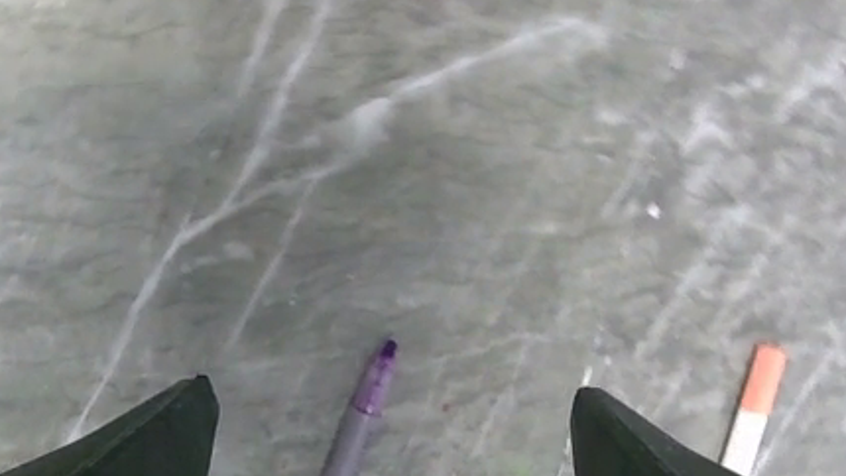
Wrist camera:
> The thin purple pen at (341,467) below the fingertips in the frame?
yes
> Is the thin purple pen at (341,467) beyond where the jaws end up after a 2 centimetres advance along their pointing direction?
yes
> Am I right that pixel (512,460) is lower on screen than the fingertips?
yes
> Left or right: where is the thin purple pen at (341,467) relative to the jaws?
left
